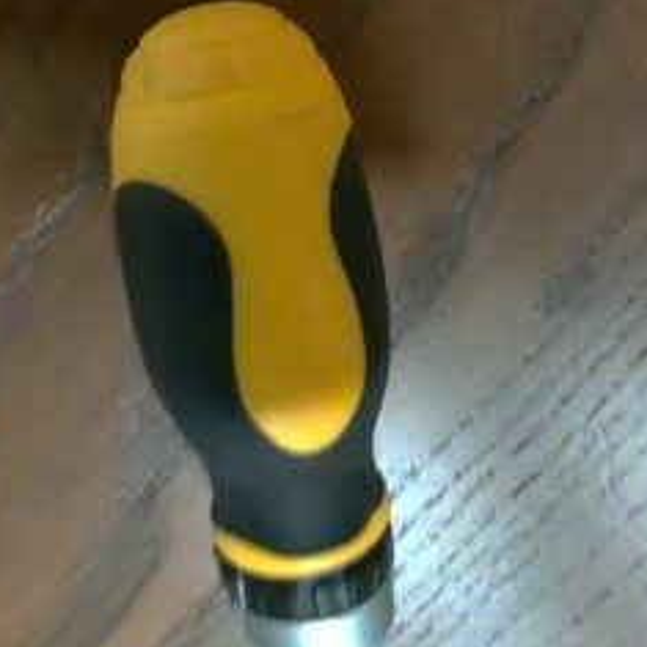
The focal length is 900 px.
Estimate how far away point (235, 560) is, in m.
0.115
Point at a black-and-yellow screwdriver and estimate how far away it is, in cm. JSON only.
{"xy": [249, 235], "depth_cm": 8.9}
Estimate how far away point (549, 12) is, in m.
0.109
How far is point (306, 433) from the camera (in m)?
0.099
